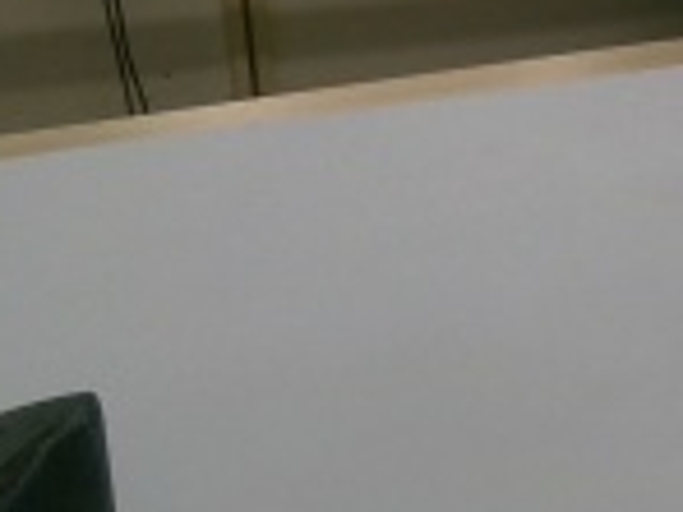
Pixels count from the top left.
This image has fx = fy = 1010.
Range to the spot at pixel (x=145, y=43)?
Roughly 5.1 feet
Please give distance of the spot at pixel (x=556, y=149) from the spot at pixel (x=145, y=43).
Roughly 3.9 feet
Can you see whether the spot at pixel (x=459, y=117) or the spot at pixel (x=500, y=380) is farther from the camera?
The spot at pixel (x=459, y=117)
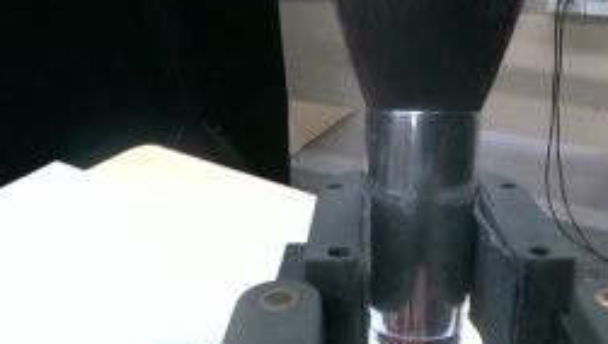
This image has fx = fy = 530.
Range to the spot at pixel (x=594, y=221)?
Roughly 4.7 feet
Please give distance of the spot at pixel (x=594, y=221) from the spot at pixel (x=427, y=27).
Roughly 5.3 feet
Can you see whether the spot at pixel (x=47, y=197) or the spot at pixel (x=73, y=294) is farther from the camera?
The spot at pixel (x=47, y=197)
